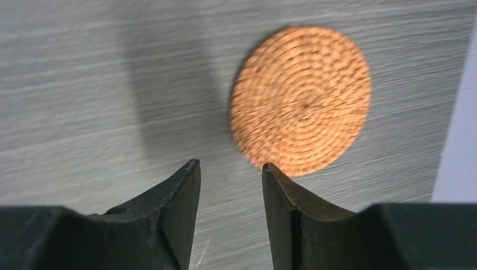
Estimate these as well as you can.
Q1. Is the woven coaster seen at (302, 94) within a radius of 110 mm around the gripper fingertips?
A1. Yes.

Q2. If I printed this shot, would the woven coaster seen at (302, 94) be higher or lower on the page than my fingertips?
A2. Higher.

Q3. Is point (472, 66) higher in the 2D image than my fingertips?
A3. Yes.

